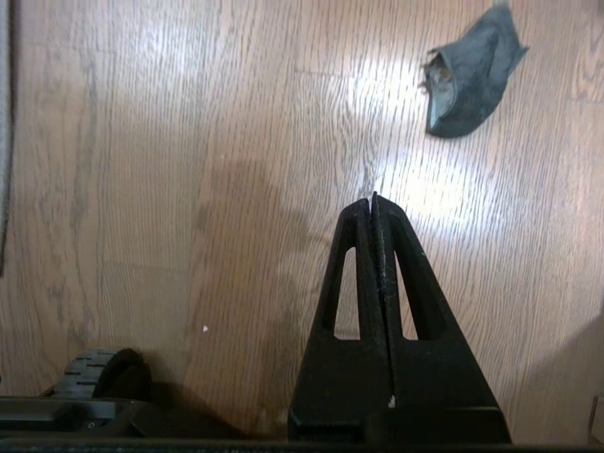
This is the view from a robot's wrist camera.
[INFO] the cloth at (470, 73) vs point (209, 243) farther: Point (209, 243).
